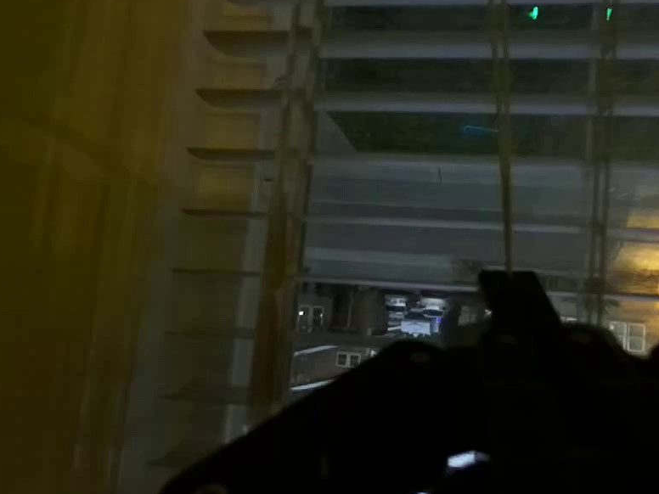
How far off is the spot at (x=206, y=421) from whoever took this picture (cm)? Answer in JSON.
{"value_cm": 21.5}
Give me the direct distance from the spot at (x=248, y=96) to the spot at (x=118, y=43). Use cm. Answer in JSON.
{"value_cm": 4.4}
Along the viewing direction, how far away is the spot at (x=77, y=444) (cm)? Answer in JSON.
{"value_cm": 19.4}
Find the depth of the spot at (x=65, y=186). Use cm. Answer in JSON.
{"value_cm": 19.3}
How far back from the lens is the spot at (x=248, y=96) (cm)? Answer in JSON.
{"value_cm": 22.2}
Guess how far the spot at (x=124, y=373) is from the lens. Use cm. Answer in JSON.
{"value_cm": 20.0}
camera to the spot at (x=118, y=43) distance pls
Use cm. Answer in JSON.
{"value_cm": 19.7}
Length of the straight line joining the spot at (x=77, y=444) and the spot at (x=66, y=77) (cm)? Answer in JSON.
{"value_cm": 10.8}
